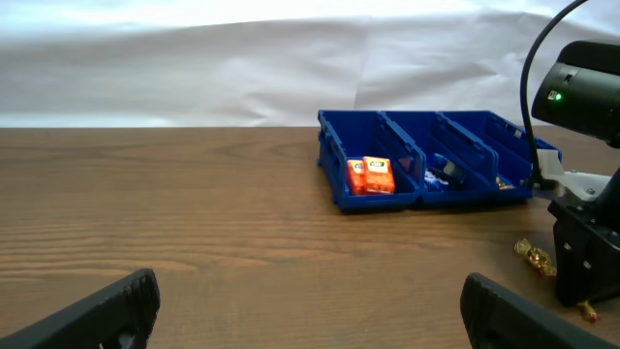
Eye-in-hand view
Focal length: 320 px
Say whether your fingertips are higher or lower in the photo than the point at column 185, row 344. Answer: higher
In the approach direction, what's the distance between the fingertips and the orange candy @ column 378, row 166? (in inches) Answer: 11.9
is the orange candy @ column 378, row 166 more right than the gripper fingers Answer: yes
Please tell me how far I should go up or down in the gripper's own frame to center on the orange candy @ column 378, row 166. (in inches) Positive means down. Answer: 3.8
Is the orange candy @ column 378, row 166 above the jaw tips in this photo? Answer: yes
